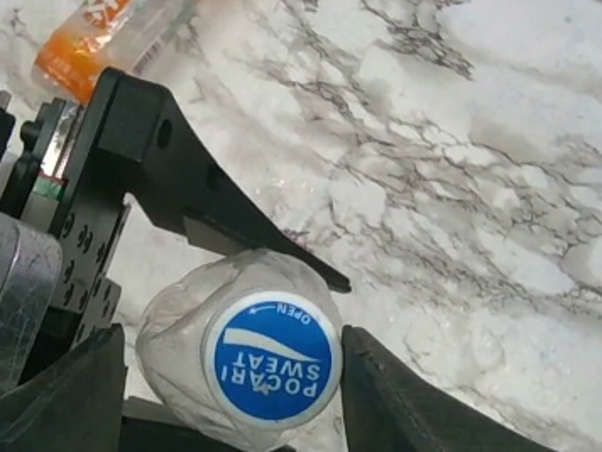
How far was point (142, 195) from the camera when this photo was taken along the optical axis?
0.20 m

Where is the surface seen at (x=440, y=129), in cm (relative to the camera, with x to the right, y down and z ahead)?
(9.9, -6.9, 48.6)

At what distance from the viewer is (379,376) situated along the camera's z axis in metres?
0.11

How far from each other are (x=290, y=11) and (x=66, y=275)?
370 mm

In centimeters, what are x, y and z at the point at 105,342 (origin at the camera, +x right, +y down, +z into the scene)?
(-3.9, 2.3, 12.9)

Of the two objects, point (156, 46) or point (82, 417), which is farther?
point (156, 46)

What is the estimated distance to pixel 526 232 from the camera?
0.48 m

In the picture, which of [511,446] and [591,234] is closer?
[511,446]

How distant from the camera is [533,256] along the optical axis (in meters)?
0.48

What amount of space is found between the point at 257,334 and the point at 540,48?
42.7 centimetres

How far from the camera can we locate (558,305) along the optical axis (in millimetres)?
473

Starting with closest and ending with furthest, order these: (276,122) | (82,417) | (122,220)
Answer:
(82,417)
(122,220)
(276,122)

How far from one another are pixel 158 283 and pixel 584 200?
0.31 m

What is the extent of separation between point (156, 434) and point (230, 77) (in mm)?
343

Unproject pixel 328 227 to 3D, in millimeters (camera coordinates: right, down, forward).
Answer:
(19, 1, 477)

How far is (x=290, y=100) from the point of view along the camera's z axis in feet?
1.60

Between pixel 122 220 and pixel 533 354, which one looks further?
pixel 533 354

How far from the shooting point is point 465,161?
1.587 ft

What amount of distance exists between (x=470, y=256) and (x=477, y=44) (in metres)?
0.15

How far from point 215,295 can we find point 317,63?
1.093ft

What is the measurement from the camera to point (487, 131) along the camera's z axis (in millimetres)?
486

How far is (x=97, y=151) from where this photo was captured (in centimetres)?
16.1

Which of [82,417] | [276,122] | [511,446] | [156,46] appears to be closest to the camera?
[511,446]
